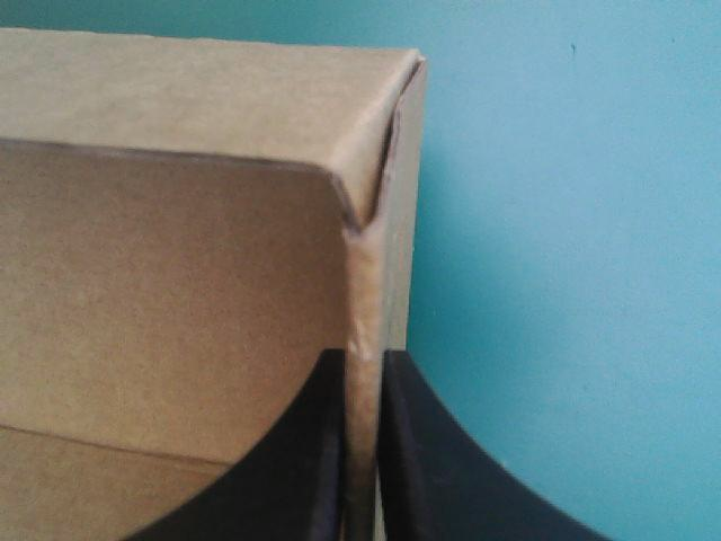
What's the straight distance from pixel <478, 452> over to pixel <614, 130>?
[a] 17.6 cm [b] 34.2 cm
[a]
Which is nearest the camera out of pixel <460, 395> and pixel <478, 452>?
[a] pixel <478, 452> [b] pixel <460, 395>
[a]
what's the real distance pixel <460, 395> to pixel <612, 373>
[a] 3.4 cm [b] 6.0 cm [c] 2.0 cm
[b]
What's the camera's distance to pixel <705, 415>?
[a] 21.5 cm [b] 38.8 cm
[a]
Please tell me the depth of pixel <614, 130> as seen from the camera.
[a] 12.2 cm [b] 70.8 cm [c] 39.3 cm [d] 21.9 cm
[d]
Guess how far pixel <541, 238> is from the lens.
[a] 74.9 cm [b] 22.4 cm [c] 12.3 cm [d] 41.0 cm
[b]
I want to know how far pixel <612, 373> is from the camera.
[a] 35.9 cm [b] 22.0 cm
[b]
